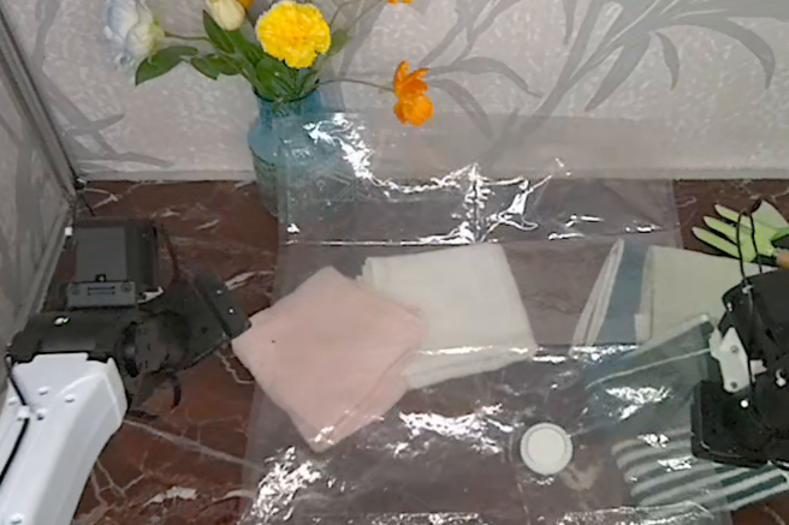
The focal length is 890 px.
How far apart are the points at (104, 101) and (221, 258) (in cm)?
26.3
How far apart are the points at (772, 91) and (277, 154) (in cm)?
65.3
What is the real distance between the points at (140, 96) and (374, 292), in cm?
41.8
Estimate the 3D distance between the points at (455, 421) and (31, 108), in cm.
67.9
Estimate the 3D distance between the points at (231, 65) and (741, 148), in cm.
70.6
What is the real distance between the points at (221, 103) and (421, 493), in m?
0.584
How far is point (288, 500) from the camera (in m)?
0.916
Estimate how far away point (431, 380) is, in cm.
100.6
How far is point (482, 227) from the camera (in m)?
1.104
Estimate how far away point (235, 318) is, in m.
0.800
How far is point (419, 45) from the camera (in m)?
1.117
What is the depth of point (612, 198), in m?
1.102
